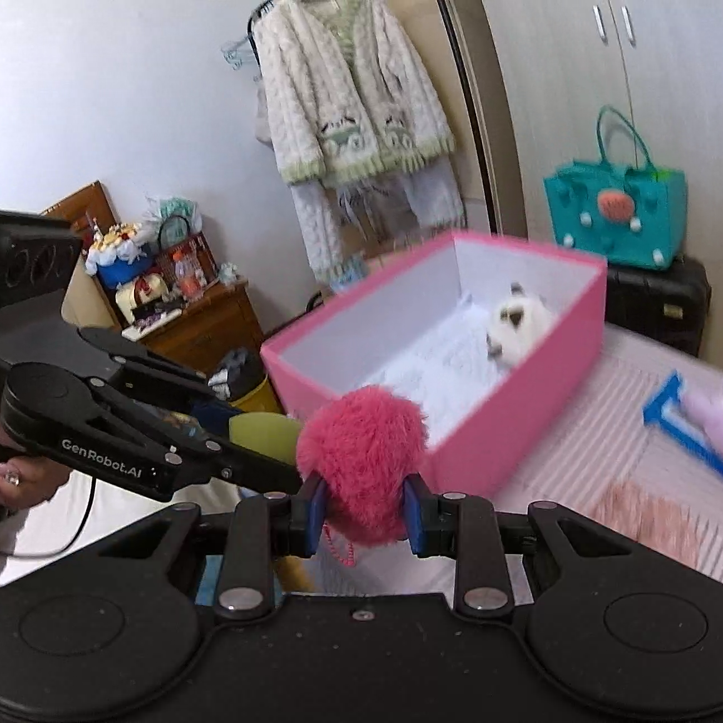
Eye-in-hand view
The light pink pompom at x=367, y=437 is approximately 4.0 cm in width.
